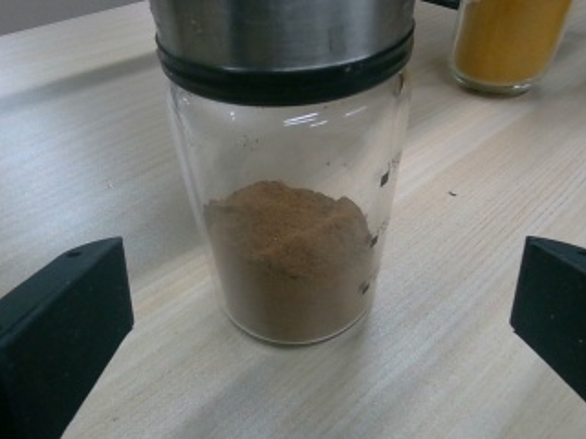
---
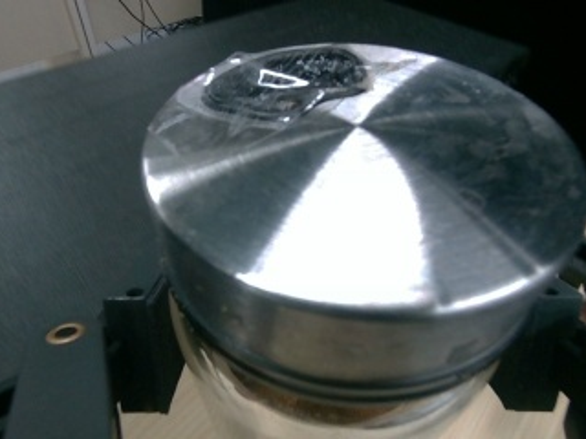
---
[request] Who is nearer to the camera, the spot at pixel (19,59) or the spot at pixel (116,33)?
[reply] The spot at pixel (19,59).
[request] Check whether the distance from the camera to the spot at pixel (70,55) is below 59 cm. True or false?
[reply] False.
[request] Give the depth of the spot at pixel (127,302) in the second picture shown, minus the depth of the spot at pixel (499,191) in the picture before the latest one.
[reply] -11.6 cm.
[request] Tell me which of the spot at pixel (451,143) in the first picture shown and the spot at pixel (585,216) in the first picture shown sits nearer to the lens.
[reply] The spot at pixel (585,216) in the first picture shown.
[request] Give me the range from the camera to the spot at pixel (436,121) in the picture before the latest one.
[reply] 23.5 cm.
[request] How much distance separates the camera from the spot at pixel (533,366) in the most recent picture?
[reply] 7.5 cm.
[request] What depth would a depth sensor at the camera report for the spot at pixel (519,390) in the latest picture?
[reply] 7.8 cm.
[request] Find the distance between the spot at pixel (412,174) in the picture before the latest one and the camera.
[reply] 19.9 cm.
